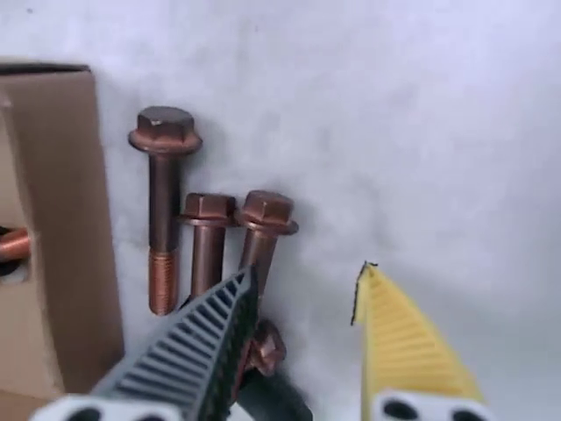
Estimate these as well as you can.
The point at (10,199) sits 14.7 centimetres from the camera.
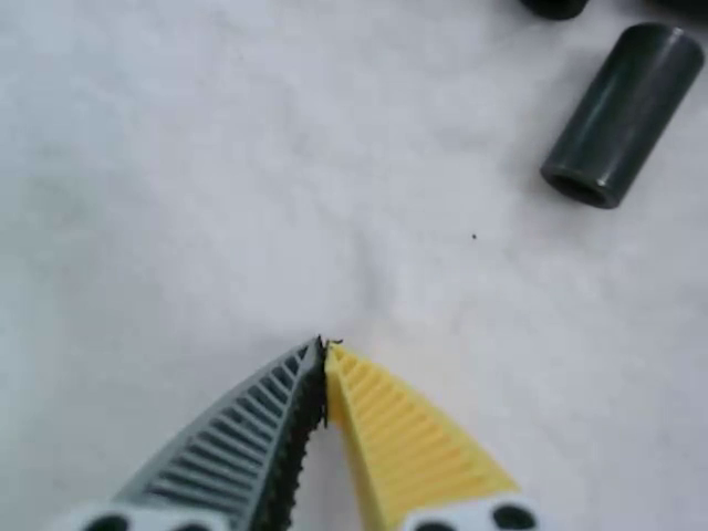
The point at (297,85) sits 14.6 centimetres from the camera.
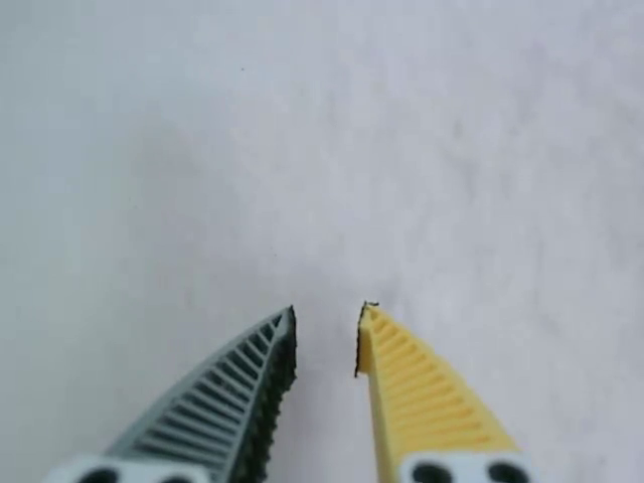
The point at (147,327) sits 19.0 centimetres from the camera.
